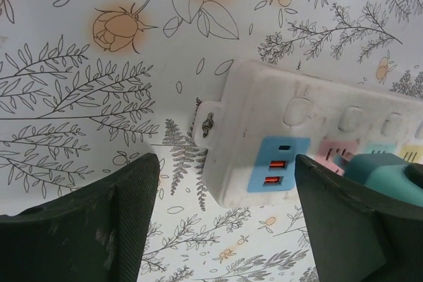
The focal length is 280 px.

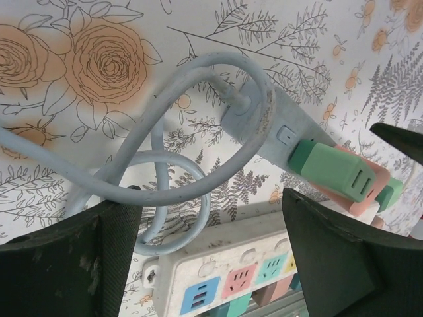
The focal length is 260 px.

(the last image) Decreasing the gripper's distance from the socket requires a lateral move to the right.
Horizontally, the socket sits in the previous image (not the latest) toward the right.
